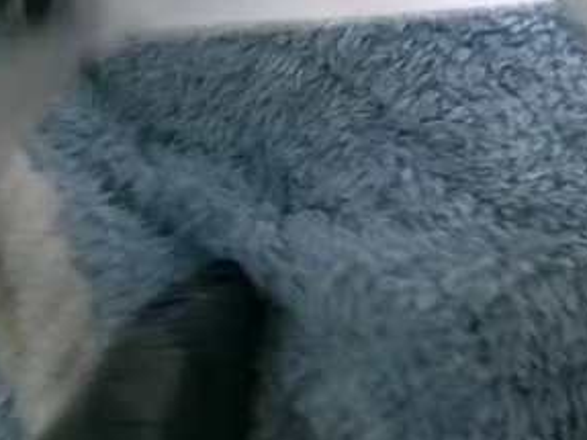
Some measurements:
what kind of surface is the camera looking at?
soft, shaggy fabric
I need the actual distance from the spot at pixel (510,115) to the spot at pixel (540,369), not the on-screen one. (Unit: inches) Format: JSON
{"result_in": 1.1}
Any idea how far the spot at pixel (338,363) is from the point at (412,285) (inches)? Format: JSON
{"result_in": 0.4}
Is the point at (412,285) less than 1 in from the camera? Format: JSON
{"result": false}
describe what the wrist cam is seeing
A fluffy blue-grey fabric fills most of the view, with a pale strip along the top edge. A blurry dark object, possibly a gripper finger, reaches in from the bottom left, and there's a blurry beige area at the left edge. The image is soft and a bit motion-blurred.
In this picture, how far from the camera is the spot at pixel (338,363) (inches)? Format: JSON
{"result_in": 3.3}
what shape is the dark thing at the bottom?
It's elongated with a rounded tip.
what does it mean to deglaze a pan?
loosening browned bits with liquid
